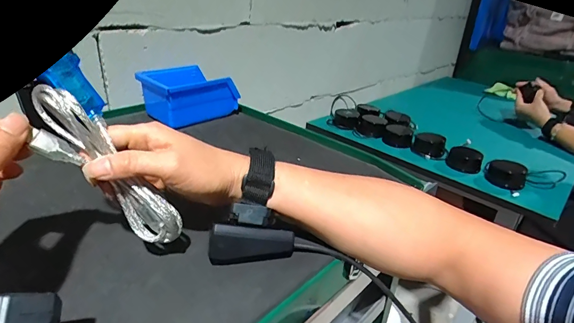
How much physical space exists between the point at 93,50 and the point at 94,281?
0.426 meters

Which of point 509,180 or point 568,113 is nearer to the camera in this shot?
point 509,180

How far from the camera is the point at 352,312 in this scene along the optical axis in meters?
0.458

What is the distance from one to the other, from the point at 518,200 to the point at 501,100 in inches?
28.13

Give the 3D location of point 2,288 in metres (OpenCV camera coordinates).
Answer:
(-0.215, 0.096, 0.270)

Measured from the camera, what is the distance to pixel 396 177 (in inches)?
18.05

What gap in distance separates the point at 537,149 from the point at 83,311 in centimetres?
101.1

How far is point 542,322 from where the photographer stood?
0.803 feet

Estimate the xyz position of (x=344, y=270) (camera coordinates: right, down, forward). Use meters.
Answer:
(0.055, 0.104, 0.341)

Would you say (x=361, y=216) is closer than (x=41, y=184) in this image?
Yes

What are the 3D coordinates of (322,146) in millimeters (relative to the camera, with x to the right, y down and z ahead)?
(55, -22, 541)

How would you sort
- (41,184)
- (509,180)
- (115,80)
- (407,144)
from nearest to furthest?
(41,184) < (115,80) < (509,180) < (407,144)

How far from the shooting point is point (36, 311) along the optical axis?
19.1cm

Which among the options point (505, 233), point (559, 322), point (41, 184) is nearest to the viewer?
point (559, 322)

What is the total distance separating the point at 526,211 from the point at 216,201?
0.626 meters

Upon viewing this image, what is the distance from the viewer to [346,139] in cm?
92.4

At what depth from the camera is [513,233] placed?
0.308 m

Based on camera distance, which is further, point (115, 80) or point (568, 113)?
point (568, 113)

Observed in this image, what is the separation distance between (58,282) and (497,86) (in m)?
1.352

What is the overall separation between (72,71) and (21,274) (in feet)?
0.547

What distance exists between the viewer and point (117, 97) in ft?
2.029

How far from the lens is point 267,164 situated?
310 millimetres

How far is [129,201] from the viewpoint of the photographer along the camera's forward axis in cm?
28.4
